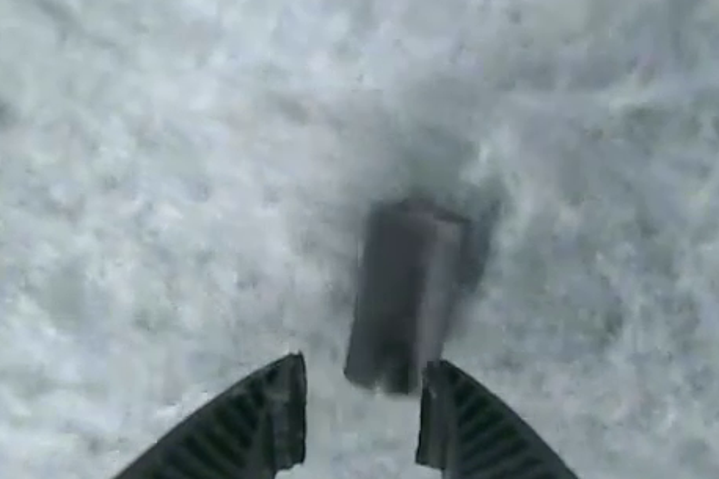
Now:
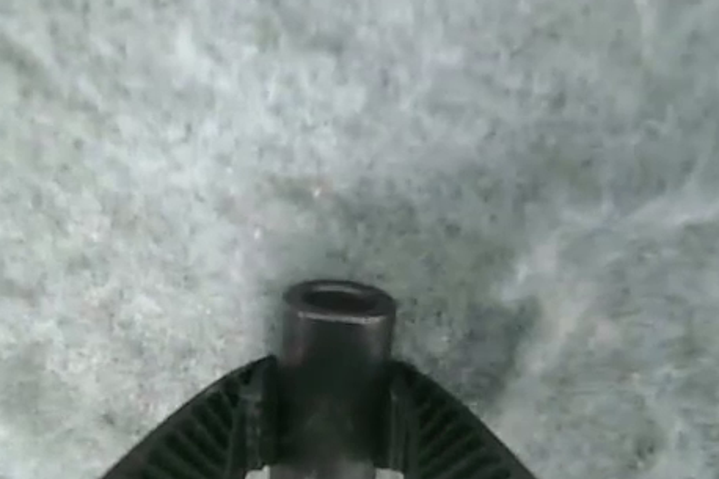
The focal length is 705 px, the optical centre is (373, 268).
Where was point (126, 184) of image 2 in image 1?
[148, 108]
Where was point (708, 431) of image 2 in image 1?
[669, 304]
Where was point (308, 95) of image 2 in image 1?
[301, 23]
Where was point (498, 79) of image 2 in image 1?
[463, 0]
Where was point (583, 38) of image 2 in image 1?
out of view
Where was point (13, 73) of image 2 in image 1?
[49, 18]
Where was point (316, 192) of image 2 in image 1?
[311, 105]
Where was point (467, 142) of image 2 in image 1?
[440, 54]
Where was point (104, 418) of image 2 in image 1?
[138, 321]
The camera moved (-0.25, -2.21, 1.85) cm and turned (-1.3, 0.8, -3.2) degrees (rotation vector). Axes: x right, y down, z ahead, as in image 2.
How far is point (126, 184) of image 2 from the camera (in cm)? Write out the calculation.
Match in image 1: (148, 108)
Lens distortion: small
With the camera's turn undone = (148, 108) rotated by (1.3, -0.8, 3.2) degrees = (146, 78)
Shift in y = 78 − 184 = -106 px
Pixels from centre = 78 − 268 = -190 px
Depth = (focal length × move down − pixels from centre × move ahead) ÷ shift = (705 × (-2.21) − (-190) × 1.85) ÷ (-106) = (-1558.05 − (-351.5)) ÷ (-106) = -1206.55 ÷ (-106) = 11.4 cm
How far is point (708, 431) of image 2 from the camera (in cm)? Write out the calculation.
Match in image 1: (669, 304)
Lens distortion: small
With the camera's turn undone = (669, 304) rotated by (1.3, -0.8, 3.2) degrees = (655, 304)
Shift in y = 304 − 431 = -127 px
Pixels from centre = 304 − 268 = 36 px
Depth = (focal length × move down − pixels from centre × move ahead) ÷ shift = (705 × (-2.21) − 36 × 1.85) ÷ (-127) = (-1558.05 − 66.6) ÷ (-127) = -1624.65 ÷ (-127) = 12.8 cm
